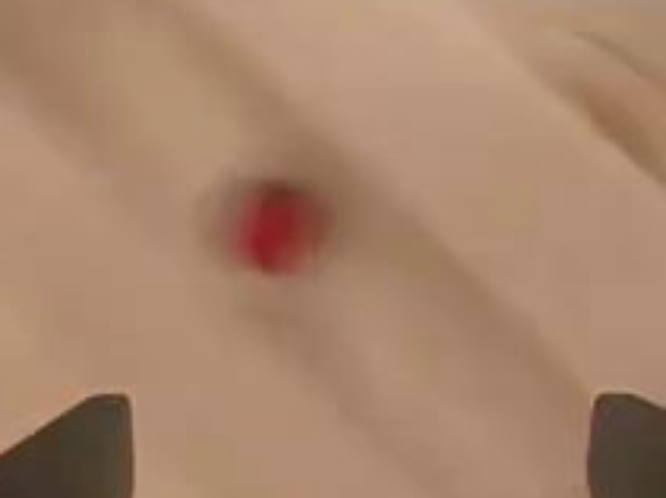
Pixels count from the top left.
- I'm wondering how far pixel x=392, y=234 is from pixel x=156, y=133. [cm] Return JSON.
- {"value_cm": 6.3}
- Estimate the distance from the camera to pixel x=156, y=133. [cm] Return JSON.
- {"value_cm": 25.0}
- Camera distance of pixel x=392, y=234 in cm? Return JSON.
- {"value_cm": 23.9}
- Give me the range from the camera to pixel x=389, y=244. [cm] Return JSON.
- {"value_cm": 23.9}
- What's the z-distance of pixel x=231, y=17 from the camera in cm? Return JSON.
- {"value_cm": 23.8}
- How far off is pixel x=102, y=351 from whoever took this picture in cm? Return JSON.
- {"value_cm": 26.9}
